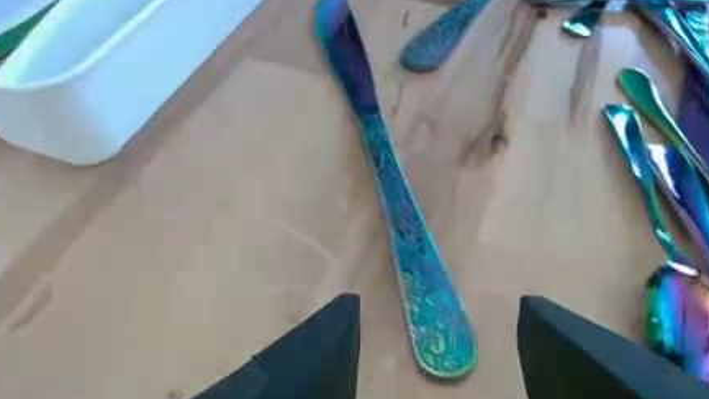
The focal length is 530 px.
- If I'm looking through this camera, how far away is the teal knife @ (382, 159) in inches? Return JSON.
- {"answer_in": 8.3}
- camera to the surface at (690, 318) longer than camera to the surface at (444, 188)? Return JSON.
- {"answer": false}
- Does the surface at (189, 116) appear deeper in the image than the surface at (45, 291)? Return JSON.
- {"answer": true}
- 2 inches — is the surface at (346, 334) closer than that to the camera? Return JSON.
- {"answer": false}
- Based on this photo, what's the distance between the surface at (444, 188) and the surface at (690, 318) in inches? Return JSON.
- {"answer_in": 3.6}
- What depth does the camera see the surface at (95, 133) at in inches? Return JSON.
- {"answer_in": 8.0}
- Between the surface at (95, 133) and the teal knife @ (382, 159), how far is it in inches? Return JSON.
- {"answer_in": 4.3}
